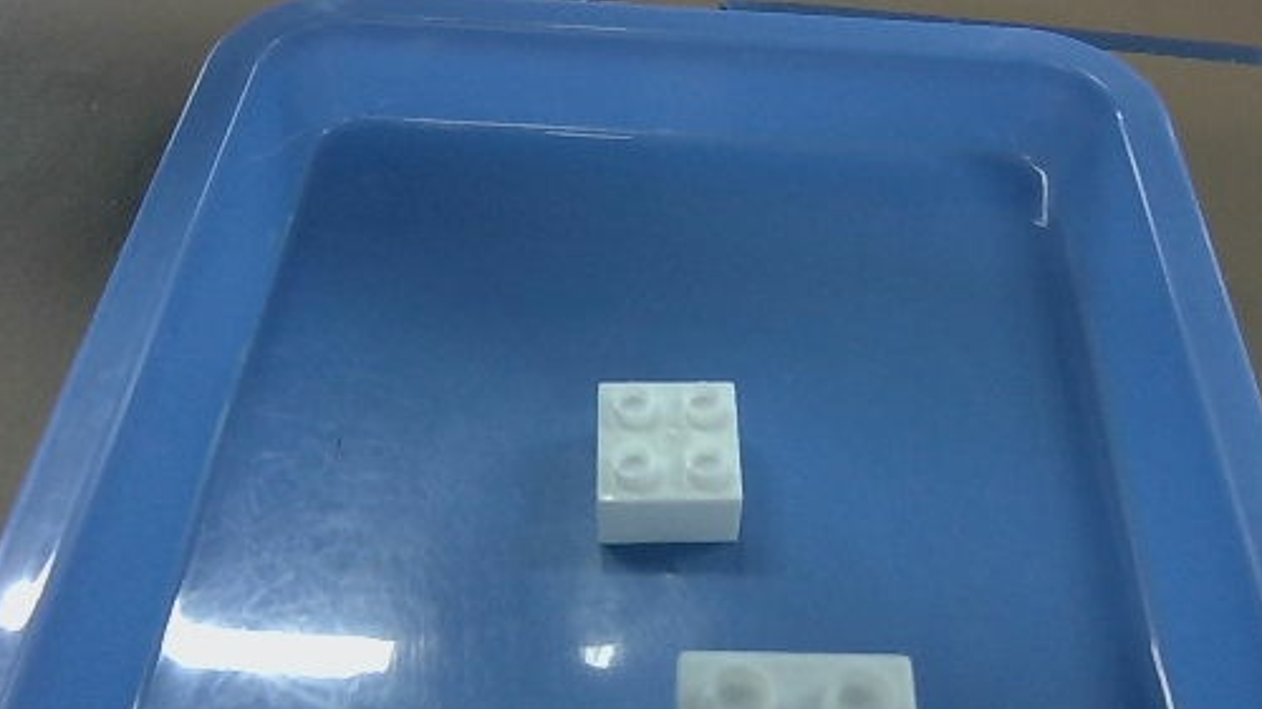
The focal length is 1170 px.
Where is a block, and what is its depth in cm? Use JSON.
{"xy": [670, 435], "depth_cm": 26.4}
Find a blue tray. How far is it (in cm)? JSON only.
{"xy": [306, 657], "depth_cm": 25.1}
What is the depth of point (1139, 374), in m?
0.29
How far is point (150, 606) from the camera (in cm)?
25.5
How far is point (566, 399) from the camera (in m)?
0.29
